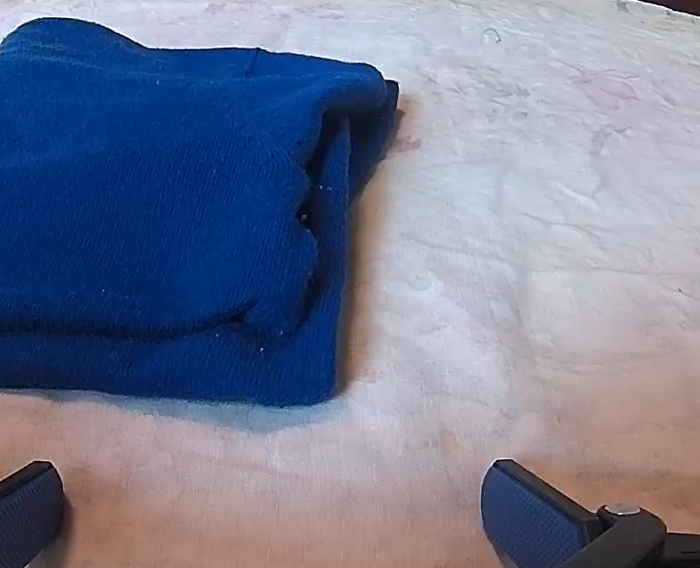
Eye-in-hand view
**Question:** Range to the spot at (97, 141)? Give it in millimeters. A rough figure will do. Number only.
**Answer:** 205

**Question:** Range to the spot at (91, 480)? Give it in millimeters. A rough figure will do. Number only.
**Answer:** 137

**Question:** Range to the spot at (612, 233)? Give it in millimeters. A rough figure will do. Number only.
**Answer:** 240

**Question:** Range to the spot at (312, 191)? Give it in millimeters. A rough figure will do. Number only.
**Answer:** 190

